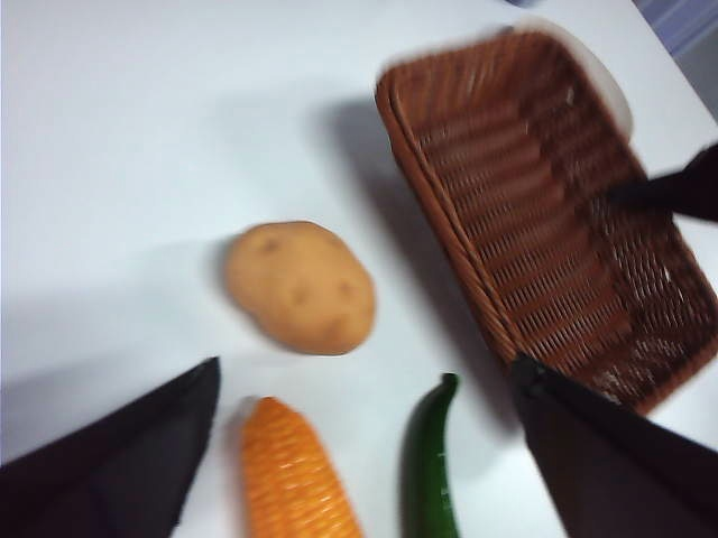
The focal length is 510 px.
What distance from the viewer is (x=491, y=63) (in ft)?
1.30

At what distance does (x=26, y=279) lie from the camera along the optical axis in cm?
26.1

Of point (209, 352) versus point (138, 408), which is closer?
point (138, 408)

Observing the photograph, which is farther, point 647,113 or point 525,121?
point 647,113

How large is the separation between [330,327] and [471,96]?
0.25 metres

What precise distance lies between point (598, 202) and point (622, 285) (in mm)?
69

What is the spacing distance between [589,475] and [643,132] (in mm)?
751

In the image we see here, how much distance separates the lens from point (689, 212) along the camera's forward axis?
35.2 cm

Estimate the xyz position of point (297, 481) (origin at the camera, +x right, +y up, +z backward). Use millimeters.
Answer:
(-31, -94, -227)

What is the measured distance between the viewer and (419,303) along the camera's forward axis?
0.38 meters

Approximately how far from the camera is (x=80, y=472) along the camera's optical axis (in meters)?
0.08

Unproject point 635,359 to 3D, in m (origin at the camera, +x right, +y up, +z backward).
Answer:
(0.198, -0.066, -0.379)

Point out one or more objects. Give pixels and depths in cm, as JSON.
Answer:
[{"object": "basket", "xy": [550, 214], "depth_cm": 41.9}, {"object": "cucumber", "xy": [429, 472], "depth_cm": 28.4}, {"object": "corn", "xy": [294, 476], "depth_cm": 22.8}, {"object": "potato", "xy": [301, 287], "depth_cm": 26.5}]

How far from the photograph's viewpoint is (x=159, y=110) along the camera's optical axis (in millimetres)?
346

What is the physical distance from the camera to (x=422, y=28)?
0.56 metres

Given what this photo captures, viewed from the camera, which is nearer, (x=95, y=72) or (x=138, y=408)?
(x=138, y=408)

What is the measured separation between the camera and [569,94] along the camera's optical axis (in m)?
0.42

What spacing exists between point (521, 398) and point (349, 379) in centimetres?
20.4
